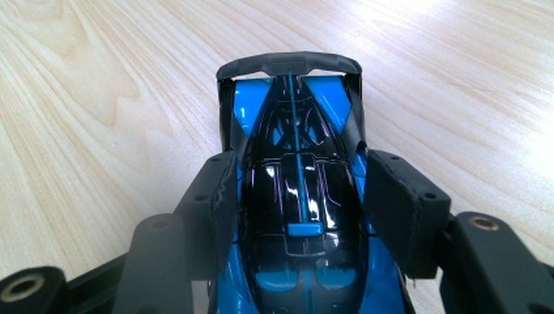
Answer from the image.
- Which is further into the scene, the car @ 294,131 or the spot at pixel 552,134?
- the spot at pixel 552,134
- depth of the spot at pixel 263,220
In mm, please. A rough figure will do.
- 87 millimeters
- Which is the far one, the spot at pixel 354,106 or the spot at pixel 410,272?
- the spot at pixel 354,106
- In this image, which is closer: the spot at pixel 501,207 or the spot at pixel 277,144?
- the spot at pixel 277,144
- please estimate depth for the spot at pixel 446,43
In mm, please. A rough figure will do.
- 189 millimeters
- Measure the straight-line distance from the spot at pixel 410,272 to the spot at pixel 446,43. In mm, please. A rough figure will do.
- 178 millimeters
